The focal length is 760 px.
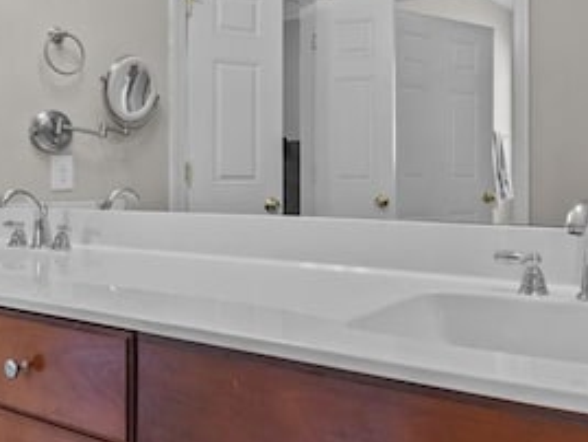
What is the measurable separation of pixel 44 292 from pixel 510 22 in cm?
87

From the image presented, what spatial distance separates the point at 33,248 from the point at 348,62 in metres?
1.02

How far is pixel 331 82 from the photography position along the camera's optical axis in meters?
1.54

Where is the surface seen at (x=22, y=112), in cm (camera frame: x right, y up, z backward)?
(-75, 31, -226)

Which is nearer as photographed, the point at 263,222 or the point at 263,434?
the point at 263,434

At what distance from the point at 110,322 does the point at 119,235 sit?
0.97 meters

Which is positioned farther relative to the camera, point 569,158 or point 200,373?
point 569,158

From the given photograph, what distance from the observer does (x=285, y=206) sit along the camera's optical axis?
1628 millimetres

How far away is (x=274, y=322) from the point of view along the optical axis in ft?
2.98

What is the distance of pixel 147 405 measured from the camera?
3.26 ft

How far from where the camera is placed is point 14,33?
7.48 ft

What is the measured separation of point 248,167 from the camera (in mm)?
1714

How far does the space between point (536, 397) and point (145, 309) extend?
56cm

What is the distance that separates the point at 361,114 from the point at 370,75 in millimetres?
80

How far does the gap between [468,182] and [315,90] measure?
1.33ft

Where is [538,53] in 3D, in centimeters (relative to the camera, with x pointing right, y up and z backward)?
(42, 29, -124)

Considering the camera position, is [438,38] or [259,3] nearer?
[438,38]

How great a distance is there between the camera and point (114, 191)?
202 centimetres

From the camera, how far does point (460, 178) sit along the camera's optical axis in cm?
135

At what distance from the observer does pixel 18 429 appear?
1.20 meters

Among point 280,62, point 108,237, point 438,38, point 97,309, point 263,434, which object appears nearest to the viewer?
point 263,434

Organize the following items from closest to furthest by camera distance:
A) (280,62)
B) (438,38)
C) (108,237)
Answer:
1. (438,38)
2. (280,62)
3. (108,237)

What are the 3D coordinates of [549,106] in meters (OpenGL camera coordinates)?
(0.43, 0.20, -1.23)
